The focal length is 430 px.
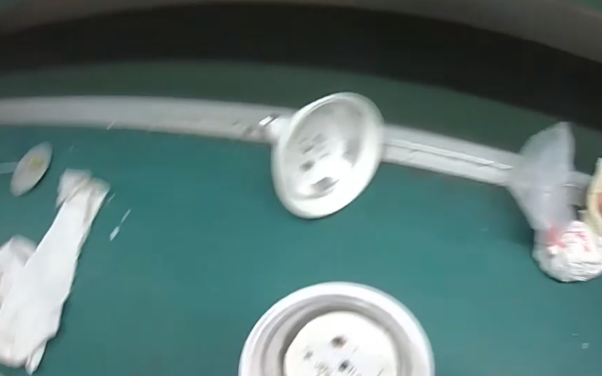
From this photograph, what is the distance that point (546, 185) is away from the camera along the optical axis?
0.333m

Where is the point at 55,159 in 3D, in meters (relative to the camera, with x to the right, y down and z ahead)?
(-0.346, -0.056, 0.541)

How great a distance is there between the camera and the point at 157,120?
52.6 centimetres

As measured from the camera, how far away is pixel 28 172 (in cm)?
52.6

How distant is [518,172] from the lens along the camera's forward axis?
359 mm

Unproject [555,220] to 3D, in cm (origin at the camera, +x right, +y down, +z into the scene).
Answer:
(21.9, 2.0, 32.7)

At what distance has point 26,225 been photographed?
49.6 cm

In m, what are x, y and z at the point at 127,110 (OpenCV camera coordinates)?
(-0.234, -0.112, 0.545)

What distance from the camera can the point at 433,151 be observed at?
444 mm

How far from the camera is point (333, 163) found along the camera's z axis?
1.431 ft

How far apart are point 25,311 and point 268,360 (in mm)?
344

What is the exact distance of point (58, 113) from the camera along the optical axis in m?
0.573

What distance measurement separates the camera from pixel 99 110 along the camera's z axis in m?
0.556

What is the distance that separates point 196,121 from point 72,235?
204 millimetres
